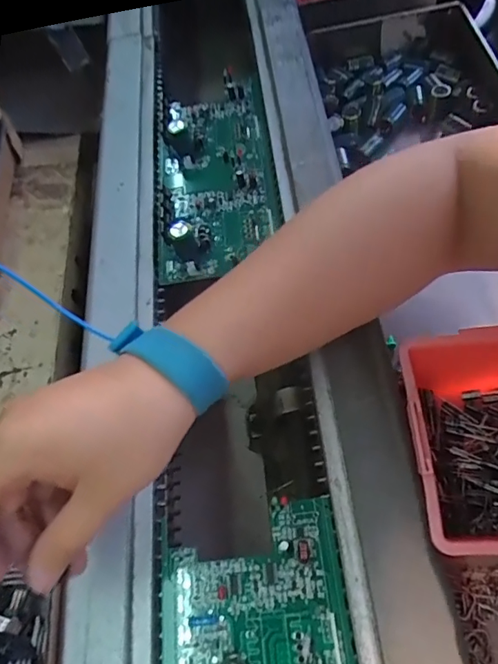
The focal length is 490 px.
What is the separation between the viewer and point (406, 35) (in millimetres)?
485

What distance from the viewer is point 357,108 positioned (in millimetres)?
459

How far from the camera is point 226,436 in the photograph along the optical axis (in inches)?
16.11

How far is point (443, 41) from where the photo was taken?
46.5 cm

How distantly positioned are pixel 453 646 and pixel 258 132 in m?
0.377

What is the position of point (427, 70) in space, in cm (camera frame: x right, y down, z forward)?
(17.1, -25.0, 47.3)

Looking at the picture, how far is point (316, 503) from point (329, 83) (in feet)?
1.280

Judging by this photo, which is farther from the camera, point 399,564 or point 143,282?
point 143,282

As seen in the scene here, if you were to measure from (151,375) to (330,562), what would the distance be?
14.0 centimetres

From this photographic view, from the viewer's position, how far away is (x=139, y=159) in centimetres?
41.9

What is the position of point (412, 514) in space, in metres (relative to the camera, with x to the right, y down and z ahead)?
(0.083, 0.093, 0.251)

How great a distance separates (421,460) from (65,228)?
13.31 inches

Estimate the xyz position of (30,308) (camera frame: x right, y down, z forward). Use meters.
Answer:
(-0.168, -0.018, 0.381)

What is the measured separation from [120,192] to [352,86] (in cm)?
24.8

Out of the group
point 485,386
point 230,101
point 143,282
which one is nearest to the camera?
point 485,386

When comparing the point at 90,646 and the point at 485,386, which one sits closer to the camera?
the point at 90,646

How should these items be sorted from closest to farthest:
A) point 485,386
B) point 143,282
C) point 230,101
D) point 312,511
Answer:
point 312,511 → point 485,386 → point 143,282 → point 230,101

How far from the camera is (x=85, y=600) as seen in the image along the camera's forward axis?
0.822 ft

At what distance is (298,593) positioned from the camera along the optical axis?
0.832ft

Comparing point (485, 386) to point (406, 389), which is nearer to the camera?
point (406, 389)

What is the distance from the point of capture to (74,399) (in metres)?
0.203

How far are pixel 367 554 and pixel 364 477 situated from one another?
0.126 ft

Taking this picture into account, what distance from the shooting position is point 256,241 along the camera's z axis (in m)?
0.366
